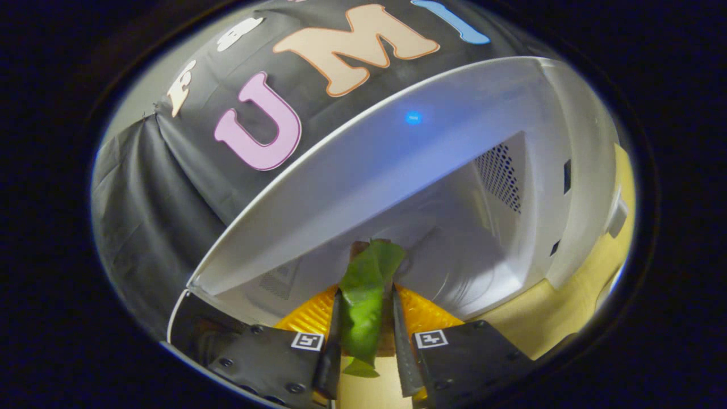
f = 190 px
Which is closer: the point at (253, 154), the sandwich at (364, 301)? the sandwich at (364, 301)
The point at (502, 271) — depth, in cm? approximately 14 cm
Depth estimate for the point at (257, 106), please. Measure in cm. approximately 37 cm
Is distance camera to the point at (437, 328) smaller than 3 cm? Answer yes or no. no
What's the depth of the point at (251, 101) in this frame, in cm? approximately 35 cm
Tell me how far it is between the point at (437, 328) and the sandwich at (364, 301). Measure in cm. approximately 5 cm
